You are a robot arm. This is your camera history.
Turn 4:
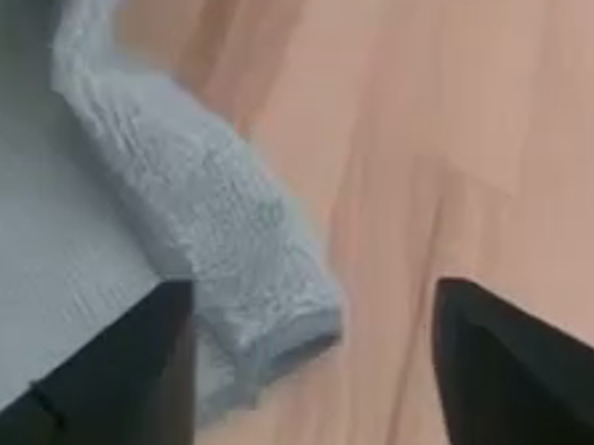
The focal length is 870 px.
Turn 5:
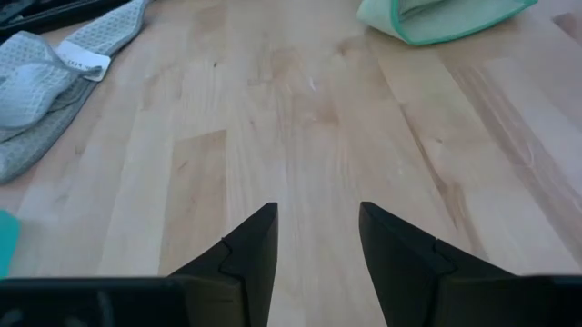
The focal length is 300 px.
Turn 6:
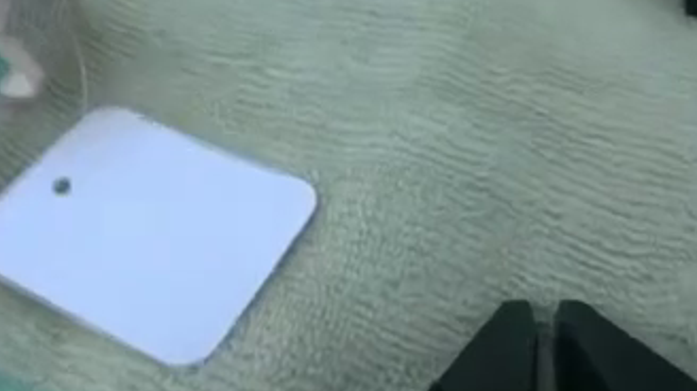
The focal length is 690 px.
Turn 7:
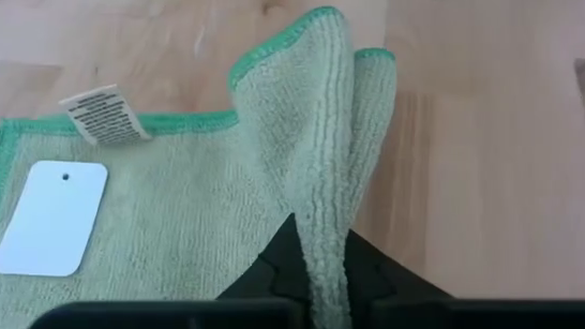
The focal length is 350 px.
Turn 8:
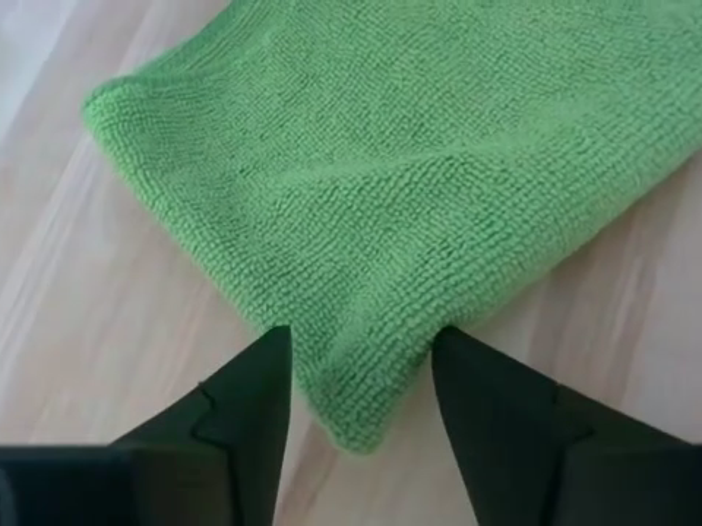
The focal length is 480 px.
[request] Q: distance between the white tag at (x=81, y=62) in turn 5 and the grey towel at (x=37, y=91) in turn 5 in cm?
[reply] About 6.0 cm.
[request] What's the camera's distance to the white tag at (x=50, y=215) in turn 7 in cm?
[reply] About 15.7 cm.
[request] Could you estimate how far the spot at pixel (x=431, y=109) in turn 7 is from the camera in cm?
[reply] About 17.5 cm.
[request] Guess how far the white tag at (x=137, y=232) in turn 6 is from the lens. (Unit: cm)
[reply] About 13.1 cm.
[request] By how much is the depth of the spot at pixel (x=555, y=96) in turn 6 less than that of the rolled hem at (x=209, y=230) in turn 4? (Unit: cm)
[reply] 5.5 cm.
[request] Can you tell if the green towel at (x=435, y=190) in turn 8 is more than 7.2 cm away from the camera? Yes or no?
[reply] Yes.
